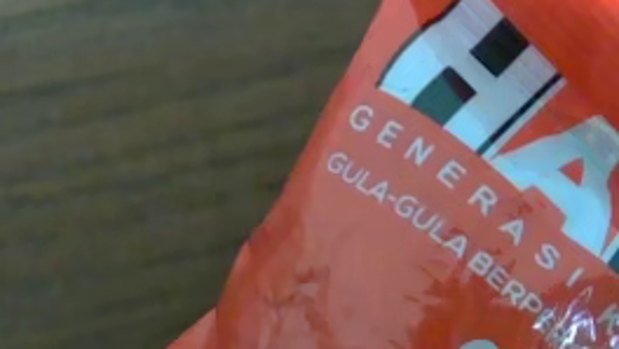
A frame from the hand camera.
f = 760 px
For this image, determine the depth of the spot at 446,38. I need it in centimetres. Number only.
9.2
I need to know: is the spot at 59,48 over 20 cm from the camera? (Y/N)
N
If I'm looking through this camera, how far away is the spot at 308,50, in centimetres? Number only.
12.2
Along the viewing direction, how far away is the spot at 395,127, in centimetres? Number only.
8.9
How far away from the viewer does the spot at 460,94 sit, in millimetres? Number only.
90
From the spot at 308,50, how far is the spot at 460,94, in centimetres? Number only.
3.7
